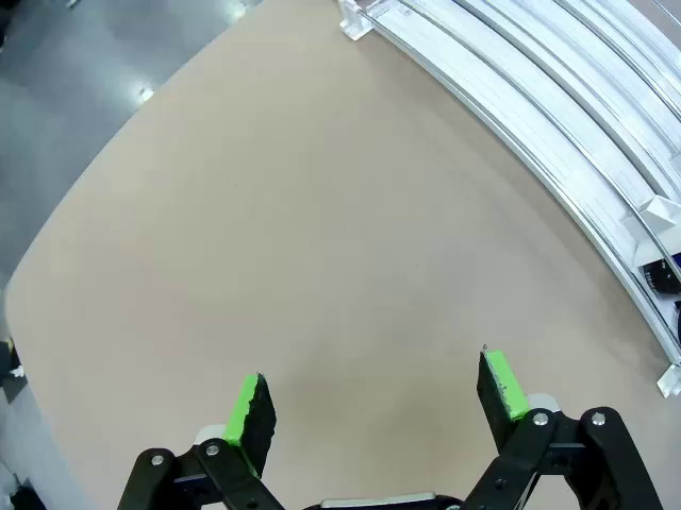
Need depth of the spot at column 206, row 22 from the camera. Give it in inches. It's roughly 54.5 inches from the lens.
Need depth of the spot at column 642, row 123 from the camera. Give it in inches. It's roughly 8.5 inches from the lens.
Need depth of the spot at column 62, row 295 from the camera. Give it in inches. It's roughly 12.0 inches from the lens.
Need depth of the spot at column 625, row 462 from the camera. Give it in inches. It's roughly 2.9 inches from the lens.
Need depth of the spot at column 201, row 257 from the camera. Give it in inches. It's roughly 10.9 inches from the lens.
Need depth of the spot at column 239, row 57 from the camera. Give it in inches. It's roughly 11.4 inches from the lens.
